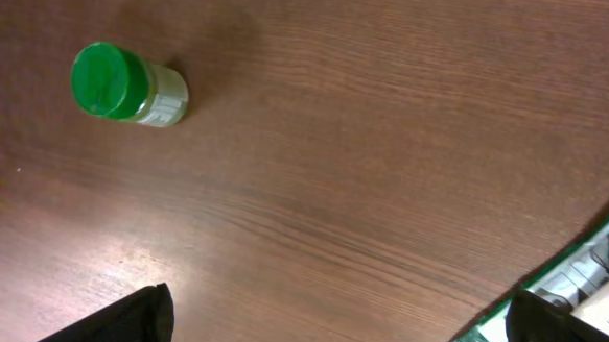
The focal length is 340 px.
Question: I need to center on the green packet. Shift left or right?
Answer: Right.

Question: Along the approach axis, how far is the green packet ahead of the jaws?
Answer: Approx. 15.1 centimeters.

